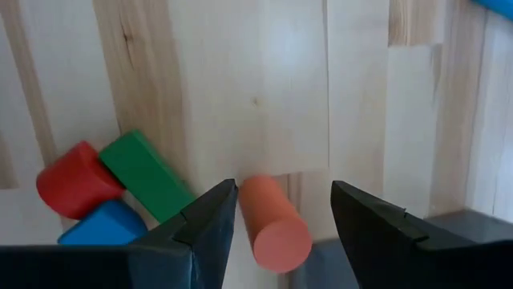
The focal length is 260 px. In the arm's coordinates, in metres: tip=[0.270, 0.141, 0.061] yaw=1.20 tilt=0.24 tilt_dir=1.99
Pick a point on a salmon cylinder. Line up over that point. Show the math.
Salmon cylinder: at (273, 223)
Spot straight below the gripper: (258, 155)
Offset right in the picture ≈ -0.002 m
Offset up in the picture ≈ -0.020 m
Picture right, in the arm's axes = (cos(yaw), sin(yaw)) = (cos(1.20), sin(1.20)) = (0.362, 0.932)
Picture up, in the arm's axes = (-sin(yaw), cos(yaw)) = (-0.932, 0.362)
Move = offset right × picture right + offset up × picture up = -0.002 × (0.362, 0.932) + (-0.020) × (-0.932, 0.362) = (0.018, -0.009) m
New position = tip + move = (0.270, 0.141) + (0.018, -0.009) = (0.288, 0.132) m
Distance to move = √(0.018² + (-0.009)²) = 0.02012 m
Already lined up (within 0.02 m)? 0.02012 ≥ 0.02, so no
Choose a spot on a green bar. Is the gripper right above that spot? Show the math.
Green bar: at (148, 177)
Spot straight below the gripper: (258, 155)
Offset right in the picture ≈ -0.067 m
Offset up in the picture ≈ -0.008 m
Picture right, in the arm's axes = (cos(yaw), sin(yaw)) = (cos(1.20), sin(1.20)) = (0.362, 0.932)
Picture up, in the arm's axes = (-sin(yaw), cos(yaw)) = (-0.932, 0.362)
Move = offset right × picture right + offset up × picture up = -0.067 × (0.362, 0.932) + (-0.008) × (-0.932, 0.362) = (-0.017, -0.065) m
New position = tip + move = (0.270, 0.141) + (-0.017, -0.065) = (0.253, 0.076) m
Distance to move = √((-0.017)² + (-0.065)²) = 0.067 m
Lined up (within 0.02 m)? 0.067 ≥ 0.02, so no
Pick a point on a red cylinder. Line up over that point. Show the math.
Red cylinder: at (72, 181)
Spot straight below the gripper: (258, 155)
Offset right in the picture ≈ -0.104 m
Offset up in the picture ≈ -0.006 m
Picture right, in the arm's axes = (cos(yaw), sin(yaw)) = (cos(1.20), sin(1.20)) = (0.362, 0.932)
Picture up, in the arm's axes = (-sin(yaw), cos(yaw)) = (-0.932, 0.362)
Move = offset right × picture right + offset up × picture up = -0.104 × (0.362, 0.932) + (-0.006) × (-0.932, 0.362) = (-0.032, -0.099) m
New position = tip + move = (0.270, 0.141) + (-0.032, -0.099) = (0.238, 0.042) m
Distance to move = √((-0.032)² + (-0.099)²) = 0.104 m
Already lined up (within 0.02 m)? 0.104 ≥ 0.02, so no
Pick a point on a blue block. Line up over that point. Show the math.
Blue block: at (104, 227)
Spot straight below the gripper: (258, 155)
Offset right in the picture ≈ -0.089 m
Offset up in the picture ≈ -0.033 m
Picture right, in the arm's axes = (cos(yaw), sin(yaw)) = (cos(1.20), sin(1.20)) = (0.362, 0.932)
Picture up, in the arm's axes = (-sin(yaw), cos(yaw)) = (-0.932, 0.362)
Move = offset right × picture right + offset up × picture up = -0.089 × (0.362, 0.932) + (-0.033) × (-0.932, 0.362) = (-0.001, -0.095) m
New position = tip + move = (0.270, 0.141) + (-0.001, -0.095) = (0.269, 0.046) m
Distance to move = √((-0.001)² + (-0.095)²) = 0.095 m
Already lined up (within 0.02 m)? 0.095 ≥ 0.02, so no
